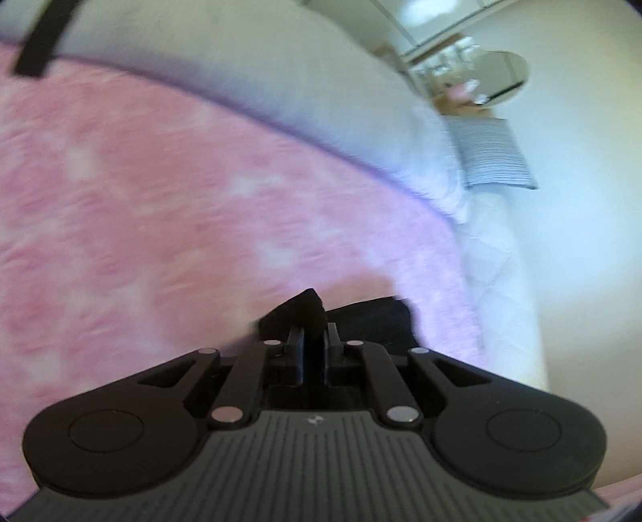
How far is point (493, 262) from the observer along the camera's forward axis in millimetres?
1093

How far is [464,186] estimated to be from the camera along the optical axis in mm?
1027

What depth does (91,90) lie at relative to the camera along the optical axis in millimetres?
310

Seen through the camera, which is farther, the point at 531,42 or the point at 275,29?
the point at 531,42

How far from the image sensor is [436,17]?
128.7cm

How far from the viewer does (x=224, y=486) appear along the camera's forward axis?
0.135ft

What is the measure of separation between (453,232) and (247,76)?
1003mm

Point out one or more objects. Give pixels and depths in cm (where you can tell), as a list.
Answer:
- striped pillow (493, 154): 102.9 cm
- garment (305, 311)

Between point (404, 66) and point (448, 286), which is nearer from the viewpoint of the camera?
point (448, 286)

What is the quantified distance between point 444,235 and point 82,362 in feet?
3.687

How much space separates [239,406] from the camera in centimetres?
6.4

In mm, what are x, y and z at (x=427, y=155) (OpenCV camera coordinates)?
(320, -319, 846)

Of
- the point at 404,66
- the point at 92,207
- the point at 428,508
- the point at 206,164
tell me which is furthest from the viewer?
the point at 404,66

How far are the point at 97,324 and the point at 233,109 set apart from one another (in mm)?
449

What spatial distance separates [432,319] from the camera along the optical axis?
2.592ft

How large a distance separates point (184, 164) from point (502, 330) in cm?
118.6

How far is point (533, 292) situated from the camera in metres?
1.102

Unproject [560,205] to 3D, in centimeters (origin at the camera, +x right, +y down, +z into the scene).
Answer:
(106.1, -24.2, 102.1)
